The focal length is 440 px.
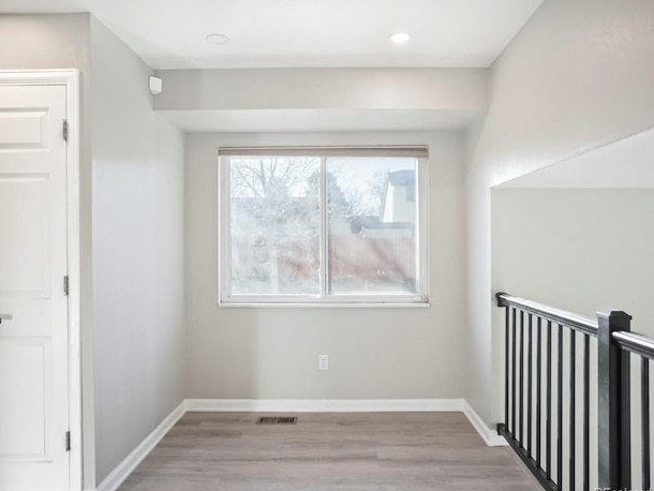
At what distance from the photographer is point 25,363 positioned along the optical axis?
7.12 feet

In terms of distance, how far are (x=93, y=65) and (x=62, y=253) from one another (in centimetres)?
96

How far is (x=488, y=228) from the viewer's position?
9.52 feet

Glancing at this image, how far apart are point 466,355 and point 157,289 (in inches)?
94.6

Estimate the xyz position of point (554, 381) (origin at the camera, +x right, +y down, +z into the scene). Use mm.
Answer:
(1549, 922, 3004)

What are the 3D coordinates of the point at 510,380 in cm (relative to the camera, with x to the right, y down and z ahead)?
(116, 85, 278)

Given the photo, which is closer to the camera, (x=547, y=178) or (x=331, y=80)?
(x=547, y=178)

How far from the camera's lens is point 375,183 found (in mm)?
3630

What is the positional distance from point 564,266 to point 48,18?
332 cm

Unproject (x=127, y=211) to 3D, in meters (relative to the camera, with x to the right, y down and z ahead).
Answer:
(-1.16, -0.20, 2.53)

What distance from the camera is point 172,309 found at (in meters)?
3.26

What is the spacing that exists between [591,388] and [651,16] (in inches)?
94.1

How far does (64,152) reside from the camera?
216cm

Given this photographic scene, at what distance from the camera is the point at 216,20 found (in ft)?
7.58

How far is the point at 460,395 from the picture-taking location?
139 inches

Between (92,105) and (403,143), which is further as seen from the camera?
(403,143)

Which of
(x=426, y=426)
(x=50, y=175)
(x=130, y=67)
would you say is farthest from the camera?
(x=426, y=426)

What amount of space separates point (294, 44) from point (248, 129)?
3.20ft

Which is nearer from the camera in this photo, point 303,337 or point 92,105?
point 92,105

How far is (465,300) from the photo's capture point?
3.52 m

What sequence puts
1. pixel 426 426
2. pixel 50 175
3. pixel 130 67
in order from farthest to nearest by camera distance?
1. pixel 426 426
2. pixel 130 67
3. pixel 50 175

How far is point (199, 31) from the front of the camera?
7.96 feet

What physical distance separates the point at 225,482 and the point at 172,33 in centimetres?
253
